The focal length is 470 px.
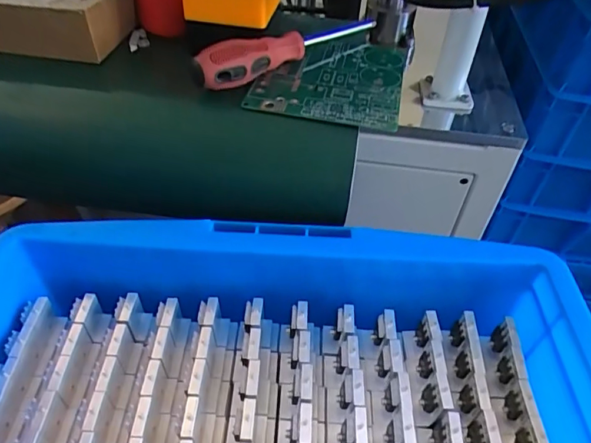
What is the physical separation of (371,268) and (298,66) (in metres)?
0.20

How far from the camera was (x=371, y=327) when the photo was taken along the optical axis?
377 millimetres

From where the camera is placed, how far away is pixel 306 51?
0.45m

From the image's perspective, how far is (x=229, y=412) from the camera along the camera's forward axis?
1.085 ft

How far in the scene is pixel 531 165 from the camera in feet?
2.55

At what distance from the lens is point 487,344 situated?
1.245 feet

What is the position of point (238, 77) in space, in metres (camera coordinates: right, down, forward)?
(-0.046, -0.116, 0.380)

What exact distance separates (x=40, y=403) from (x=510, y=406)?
0.32 meters

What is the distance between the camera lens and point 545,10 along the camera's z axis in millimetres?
737

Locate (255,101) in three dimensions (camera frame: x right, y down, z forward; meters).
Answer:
(-0.032, -0.097, 0.380)

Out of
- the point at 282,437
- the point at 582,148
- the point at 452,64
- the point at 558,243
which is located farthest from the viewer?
the point at 558,243

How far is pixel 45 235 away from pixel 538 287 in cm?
37.4

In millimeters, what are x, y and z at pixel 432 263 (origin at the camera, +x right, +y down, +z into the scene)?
(102, 31, 351)

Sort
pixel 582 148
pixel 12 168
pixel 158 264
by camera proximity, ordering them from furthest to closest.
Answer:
pixel 582 148 → pixel 12 168 → pixel 158 264

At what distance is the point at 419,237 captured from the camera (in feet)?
1.18

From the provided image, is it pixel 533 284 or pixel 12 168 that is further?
pixel 12 168

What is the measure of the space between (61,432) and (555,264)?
36.9cm

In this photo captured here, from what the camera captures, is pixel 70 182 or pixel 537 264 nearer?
pixel 537 264

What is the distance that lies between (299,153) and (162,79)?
0.14 meters

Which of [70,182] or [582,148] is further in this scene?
[582,148]

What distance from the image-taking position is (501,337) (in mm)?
357

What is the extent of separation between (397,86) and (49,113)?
0.29 metres

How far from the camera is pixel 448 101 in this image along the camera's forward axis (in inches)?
23.00
